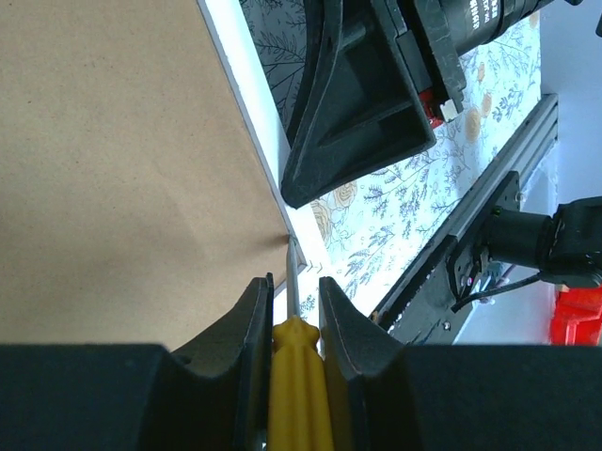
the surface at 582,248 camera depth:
38 centimetres
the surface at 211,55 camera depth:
18 centimetres
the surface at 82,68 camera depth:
14 centimetres
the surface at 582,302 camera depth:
85 centimetres
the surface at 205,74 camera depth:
18 centimetres
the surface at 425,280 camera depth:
40 centimetres
